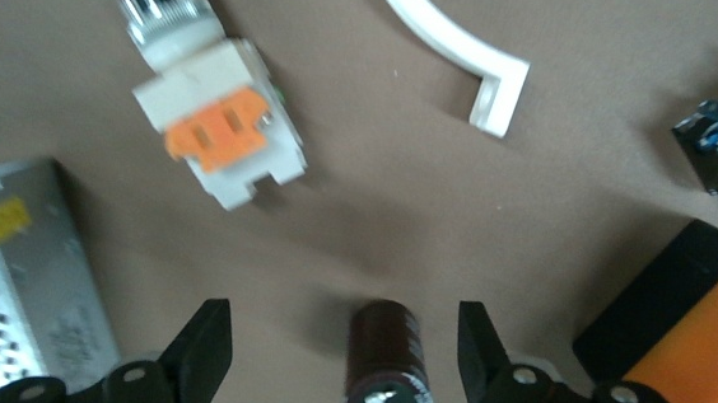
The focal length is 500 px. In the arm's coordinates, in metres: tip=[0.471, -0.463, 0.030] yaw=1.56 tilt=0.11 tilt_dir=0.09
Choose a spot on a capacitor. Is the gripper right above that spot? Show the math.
Capacitor: pixel (383, 370)
Spot straight below the gripper: (348, 286)
Error right in the image ≈ 0.013 m
Error up in the image ≈ -0.011 m
Image right, in the arm's axes = (cos(yaw), sin(yaw)) = (cos(1.56), sin(1.56)) = (0.011, 1.000)
Image up, in the arm's axes = (-sin(yaw), cos(yaw)) = (-1.000, 0.011)
Move = error right * image right + error up * image up = 0.013 * (0.011, 1.000) + (-0.011) * (-1.000, 0.011) = (0.011, 0.013) m
New position = tip + move = (0.471, -0.463) + (0.011, 0.013) = (0.482, -0.450) m
Distance to move = sqrt(0.011^2 + 0.013^2) = 0.017 m
Lined up (within 0.02 m)? 0.017 < 0.02, so yes
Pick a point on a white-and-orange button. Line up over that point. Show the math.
White-and-orange button: pixel (208, 102)
Spot straight below the gripper: (348, 286)
Error right in the image ≈ -0.040 m
Error up in the image ≈ 0.080 m
Image right, in the arm's axes = (cos(yaw), sin(yaw)) = (cos(1.56), sin(1.56)) = (0.011, 1.000)
Image up, in the arm's axes = (-sin(yaw), cos(yaw)) = (-1.000, 0.011)
Move = error right * image right + error up * image up = -0.040 * (0.011, 1.000) + 0.080 * (-1.000, 0.011) = (-0.080, -0.039) m
New position = tip + move = (0.471, -0.463) + (-0.080, -0.039) = (0.391, -0.502) m
Distance to move = sqrt((-0.080)^2 + (-0.039)^2) = 0.089 m
Lined up before moving (within 0.02 m)? 0.089 >= 0.02, so no
